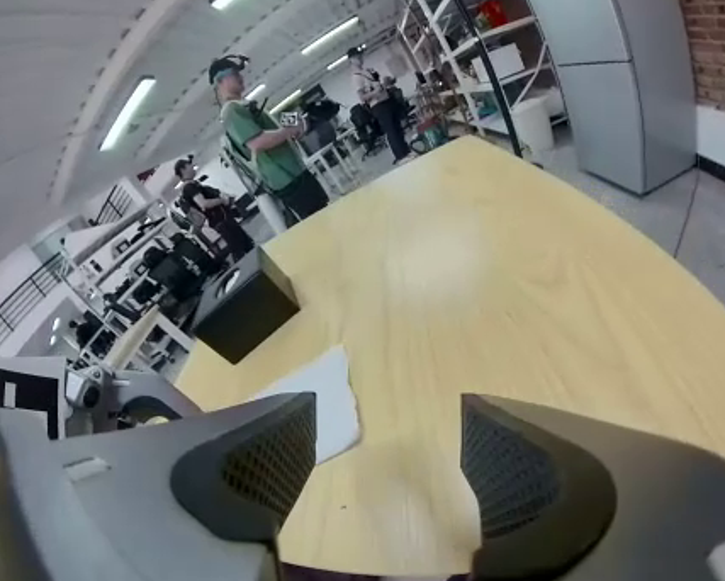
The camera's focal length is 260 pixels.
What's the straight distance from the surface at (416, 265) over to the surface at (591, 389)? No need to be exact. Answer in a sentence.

The distance is about 0.18 meters.

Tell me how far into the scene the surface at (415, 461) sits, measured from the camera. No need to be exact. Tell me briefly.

Somewhere near 0.13 meters.

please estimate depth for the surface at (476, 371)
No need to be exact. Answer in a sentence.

That's 0.14 meters.

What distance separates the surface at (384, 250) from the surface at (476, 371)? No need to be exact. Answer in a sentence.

I get 0.19 meters.

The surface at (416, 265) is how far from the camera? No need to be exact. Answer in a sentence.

It's roughly 0.25 meters from the lens.

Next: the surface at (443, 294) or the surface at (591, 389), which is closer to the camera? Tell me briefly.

The surface at (591, 389), it seems.

